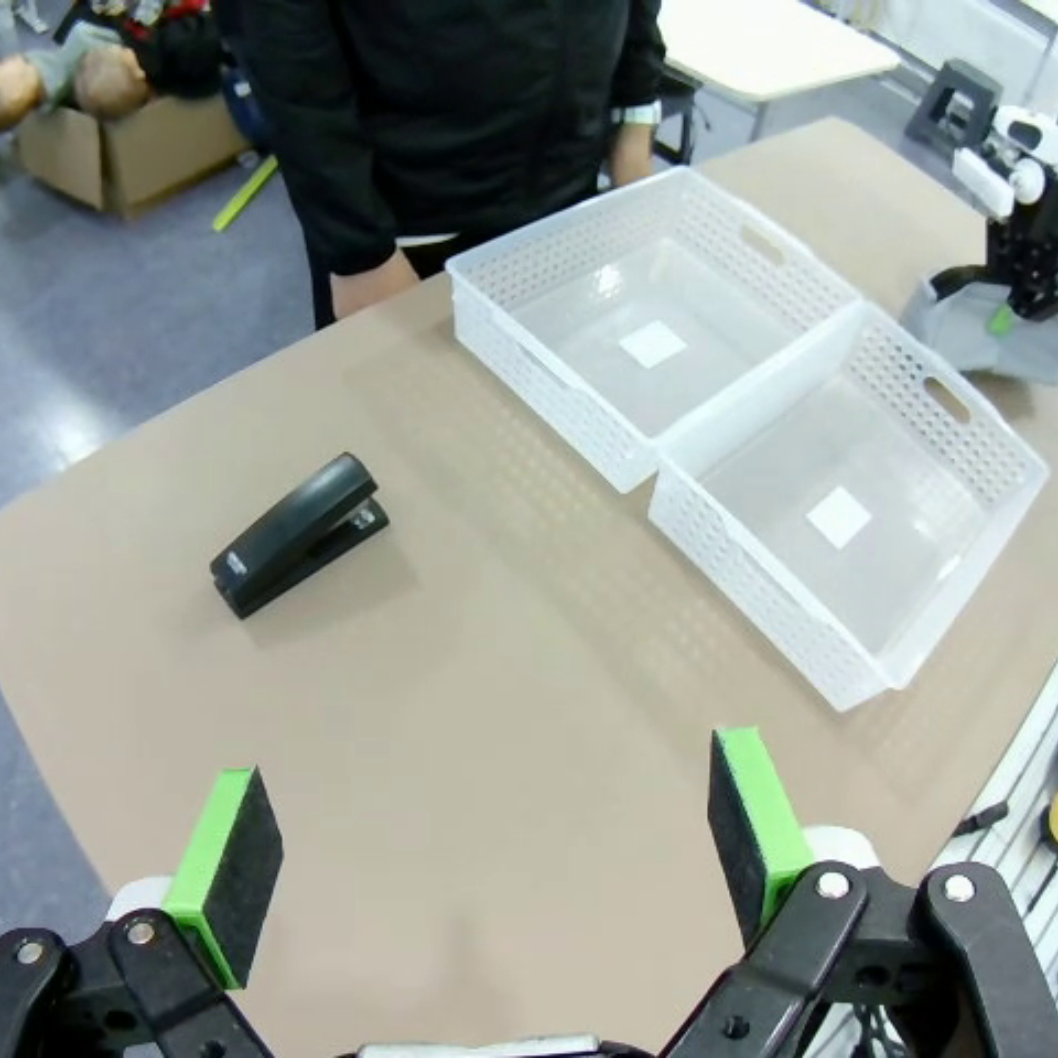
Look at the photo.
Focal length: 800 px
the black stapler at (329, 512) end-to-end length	12 cm
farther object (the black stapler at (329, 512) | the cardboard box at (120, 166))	The cardboard box
